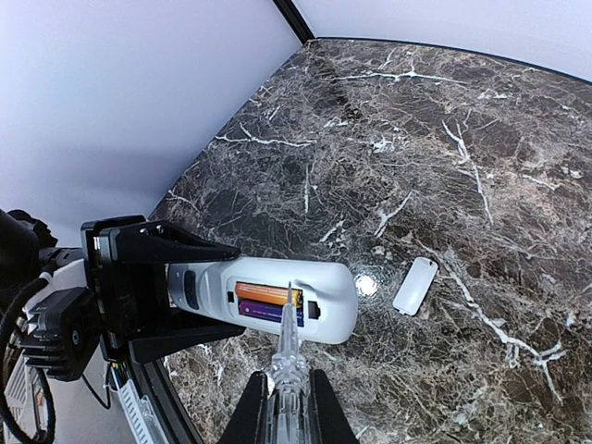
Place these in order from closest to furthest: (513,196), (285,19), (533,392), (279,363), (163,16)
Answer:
(279,363), (533,392), (513,196), (163,16), (285,19)

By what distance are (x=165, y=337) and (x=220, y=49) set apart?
673mm

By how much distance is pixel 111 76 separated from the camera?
21.20 inches

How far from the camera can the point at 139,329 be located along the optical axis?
7.73 inches

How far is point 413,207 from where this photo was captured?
351 mm

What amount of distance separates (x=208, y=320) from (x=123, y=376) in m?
0.403

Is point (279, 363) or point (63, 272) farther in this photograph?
point (63, 272)

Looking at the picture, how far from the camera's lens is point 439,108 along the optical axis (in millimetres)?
399

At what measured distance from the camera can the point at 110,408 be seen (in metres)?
0.442

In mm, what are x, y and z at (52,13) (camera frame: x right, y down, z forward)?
(-456, -407, 403)

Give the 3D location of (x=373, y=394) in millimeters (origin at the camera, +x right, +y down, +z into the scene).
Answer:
(85, 169, 274)

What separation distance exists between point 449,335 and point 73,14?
79.2cm

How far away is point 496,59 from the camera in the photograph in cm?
38.1

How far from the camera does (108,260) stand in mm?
175

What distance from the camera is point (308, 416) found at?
66mm

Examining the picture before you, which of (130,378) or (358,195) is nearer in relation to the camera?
(358,195)

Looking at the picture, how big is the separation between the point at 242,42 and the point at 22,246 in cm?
68.4

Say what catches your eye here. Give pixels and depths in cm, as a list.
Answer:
- orange battery (264,292): 17.5 cm
